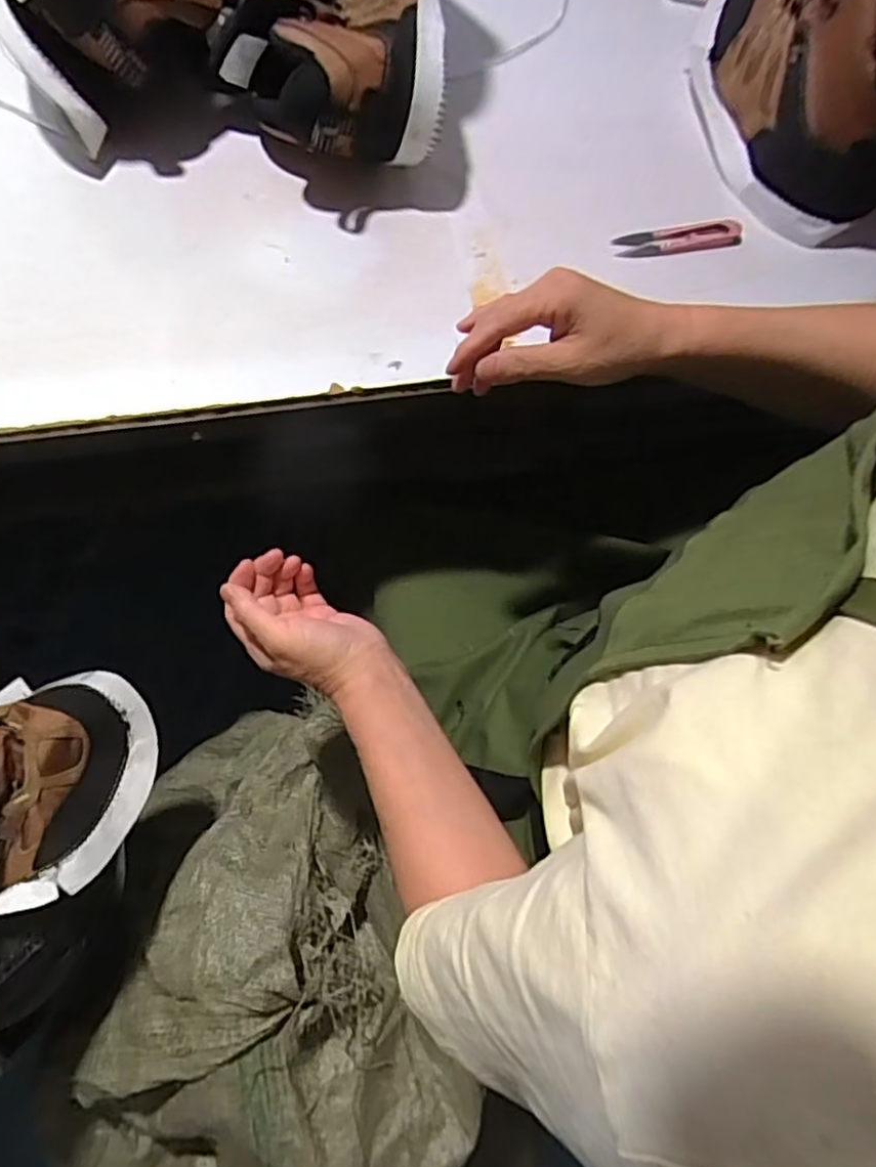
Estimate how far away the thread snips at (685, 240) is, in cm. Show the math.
Endpoints: (613, 249), (742, 231)
Real size: about 10.4 cm
Size in the image = sqrt((742 - 613)^2 + (249 - 231)^2) = 130 px
Focal length: about 690 px
Distance from the camera = focal length * real size / size in the image = 690 * 10.4 / 130 = 55.2 cm
